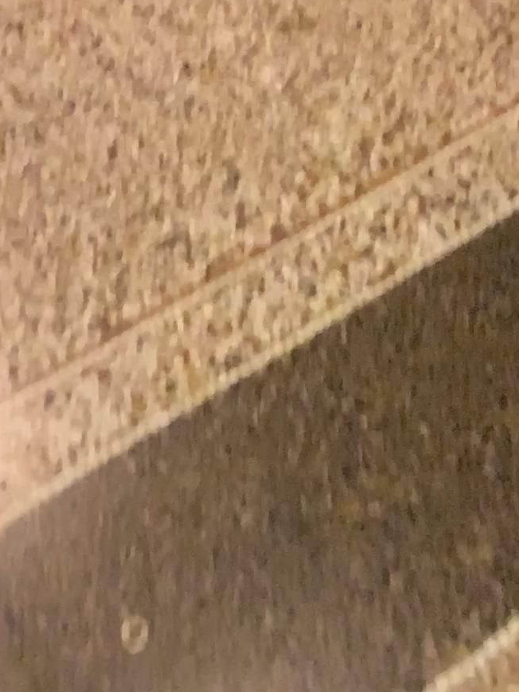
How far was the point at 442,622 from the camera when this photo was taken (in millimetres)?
1419

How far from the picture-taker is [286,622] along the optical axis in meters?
1.46

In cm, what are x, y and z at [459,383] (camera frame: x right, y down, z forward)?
(26, 5, 165)

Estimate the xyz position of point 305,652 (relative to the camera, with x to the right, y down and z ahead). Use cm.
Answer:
(5, 34, 143)

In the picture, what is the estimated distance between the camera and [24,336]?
1863mm

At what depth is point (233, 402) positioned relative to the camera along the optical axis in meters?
1.70

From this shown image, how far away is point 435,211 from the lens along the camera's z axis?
1.90 metres

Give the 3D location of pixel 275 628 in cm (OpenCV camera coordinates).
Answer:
(2, 32, 145)

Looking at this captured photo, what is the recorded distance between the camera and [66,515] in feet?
5.31

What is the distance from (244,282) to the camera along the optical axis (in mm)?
1865

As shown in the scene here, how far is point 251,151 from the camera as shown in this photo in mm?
2080

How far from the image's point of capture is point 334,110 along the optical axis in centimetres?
212
